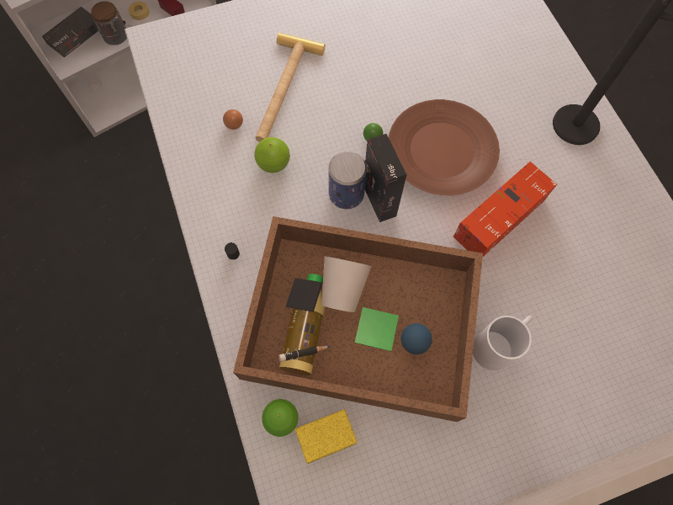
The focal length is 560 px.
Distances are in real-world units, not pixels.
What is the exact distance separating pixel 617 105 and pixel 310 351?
6.081 ft

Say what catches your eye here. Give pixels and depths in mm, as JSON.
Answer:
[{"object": "marker", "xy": [301, 353], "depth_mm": 986}, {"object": "can", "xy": [347, 179], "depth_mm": 1062}, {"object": "box", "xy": [384, 178], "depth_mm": 1003}, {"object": "cap", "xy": [231, 251], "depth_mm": 1093}]

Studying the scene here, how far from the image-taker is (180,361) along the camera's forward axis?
184.2 cm

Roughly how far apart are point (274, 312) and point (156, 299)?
978 millimetres

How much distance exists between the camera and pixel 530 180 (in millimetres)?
1109

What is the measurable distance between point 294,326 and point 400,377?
0.710 ft

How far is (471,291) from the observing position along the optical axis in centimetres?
101.9

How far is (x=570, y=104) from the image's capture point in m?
1.244

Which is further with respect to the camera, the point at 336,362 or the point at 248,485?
the point at 248,485

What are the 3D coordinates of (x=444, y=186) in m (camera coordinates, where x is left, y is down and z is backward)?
(-0.224, -0.137, -1.168)

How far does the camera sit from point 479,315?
3.544 ft

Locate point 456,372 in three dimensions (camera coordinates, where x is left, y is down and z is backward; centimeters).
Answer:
(-21.8, 21.8, -102.6)

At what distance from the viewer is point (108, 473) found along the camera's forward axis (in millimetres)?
1715

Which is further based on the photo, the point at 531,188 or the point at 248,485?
the point at 248,485

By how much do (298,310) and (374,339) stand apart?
156mm

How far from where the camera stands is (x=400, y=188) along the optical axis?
1037 mm

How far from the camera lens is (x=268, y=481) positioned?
968 mm

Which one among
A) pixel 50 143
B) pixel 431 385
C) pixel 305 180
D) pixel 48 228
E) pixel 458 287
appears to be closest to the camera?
pixel 431 385
